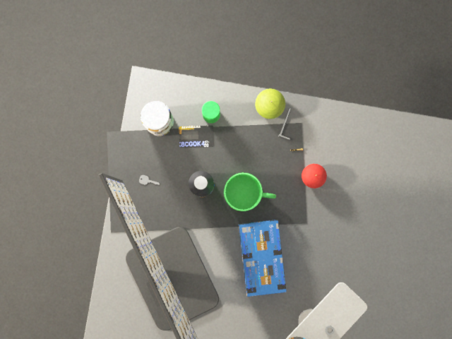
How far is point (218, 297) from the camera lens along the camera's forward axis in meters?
1.92

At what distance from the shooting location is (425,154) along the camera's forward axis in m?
1.96

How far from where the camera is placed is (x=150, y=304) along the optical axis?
1920mm

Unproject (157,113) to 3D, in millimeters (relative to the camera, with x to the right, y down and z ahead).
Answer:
(-162, -132, 1830)

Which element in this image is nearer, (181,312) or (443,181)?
(181,312)

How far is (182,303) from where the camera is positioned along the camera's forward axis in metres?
1.92

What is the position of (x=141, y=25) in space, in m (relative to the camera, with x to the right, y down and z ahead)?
(-0.297, -0.509, 2.741)

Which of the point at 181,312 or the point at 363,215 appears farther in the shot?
the point at 363,215

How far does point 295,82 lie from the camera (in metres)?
2.73

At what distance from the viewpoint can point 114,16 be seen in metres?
2.74

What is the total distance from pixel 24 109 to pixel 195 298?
1147mm

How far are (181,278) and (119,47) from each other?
1102 millimetres

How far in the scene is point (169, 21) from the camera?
2743 millimetres

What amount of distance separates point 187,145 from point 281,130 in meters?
0.24

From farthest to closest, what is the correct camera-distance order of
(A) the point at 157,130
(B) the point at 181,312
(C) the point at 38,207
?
(C) the point at 38,207
(A) the point at 157,130
(B) the point at 181,312

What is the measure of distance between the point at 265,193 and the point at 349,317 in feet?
1.16

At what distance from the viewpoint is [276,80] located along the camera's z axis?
273.4cm
